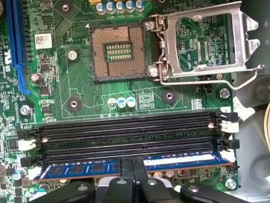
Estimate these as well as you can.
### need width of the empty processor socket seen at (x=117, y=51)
3.9 centimetres

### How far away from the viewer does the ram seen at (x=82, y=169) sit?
About 17.5 centimetres from the camera.

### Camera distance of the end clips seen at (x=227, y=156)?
It's roughly 17.3 centimetres from the lens.

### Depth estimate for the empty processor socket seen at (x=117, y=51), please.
Somewhere near 18.8 centimetres.

